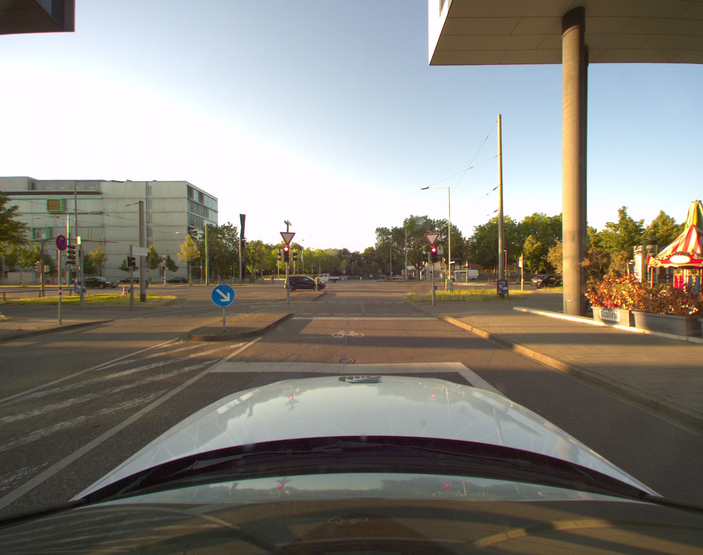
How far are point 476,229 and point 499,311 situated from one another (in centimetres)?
6813

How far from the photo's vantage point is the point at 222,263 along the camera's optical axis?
204ft

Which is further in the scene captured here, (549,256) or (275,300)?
(275,300)

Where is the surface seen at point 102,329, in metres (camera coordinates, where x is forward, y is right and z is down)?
(8.72, -8.43, 1.76)

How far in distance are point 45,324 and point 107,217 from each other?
8134 cm

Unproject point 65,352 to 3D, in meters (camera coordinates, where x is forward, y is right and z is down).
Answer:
(5.88, -6.50, 1.70)

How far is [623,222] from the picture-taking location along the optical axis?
22.0m

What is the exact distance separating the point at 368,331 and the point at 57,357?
6945 millimetres

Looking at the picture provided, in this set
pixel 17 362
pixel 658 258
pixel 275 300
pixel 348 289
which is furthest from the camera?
pixel 348 289

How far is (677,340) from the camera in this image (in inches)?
216

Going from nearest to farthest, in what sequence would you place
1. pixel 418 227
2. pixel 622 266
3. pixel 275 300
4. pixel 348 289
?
pixel 622 266 < pixel 275 300 < pixel 348 289 < pixel 418 227

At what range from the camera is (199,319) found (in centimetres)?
1019

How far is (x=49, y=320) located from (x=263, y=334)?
1056 centimetres

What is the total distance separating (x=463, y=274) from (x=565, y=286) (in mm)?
40258

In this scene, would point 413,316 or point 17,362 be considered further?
point 413,316

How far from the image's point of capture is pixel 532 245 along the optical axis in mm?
47212

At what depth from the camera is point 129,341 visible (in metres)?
6.73

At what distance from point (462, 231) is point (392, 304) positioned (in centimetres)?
5002

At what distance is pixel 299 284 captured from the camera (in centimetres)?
2587

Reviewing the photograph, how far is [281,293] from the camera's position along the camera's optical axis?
23481 millimetres

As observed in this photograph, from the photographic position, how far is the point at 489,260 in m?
61.7

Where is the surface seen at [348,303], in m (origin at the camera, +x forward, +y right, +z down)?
(15.66, -0.48, 1.59)

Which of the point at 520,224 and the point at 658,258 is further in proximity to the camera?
the point at 520,224
